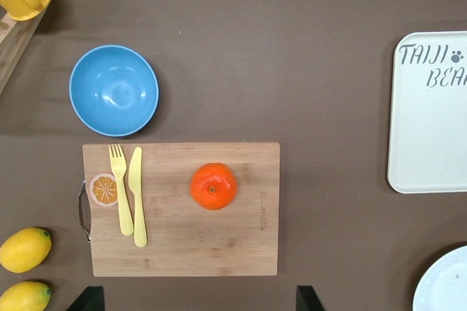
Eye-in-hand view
Input: In the wrist cam, what up/down offset separates the end effector's pointing axis from the orange at (x=214, y=187)?
Output: up 0.008 m
Input: What forward advance puts the fingertips level with the orange at (x=214, y=187)?
Output: approx. 0.328 m
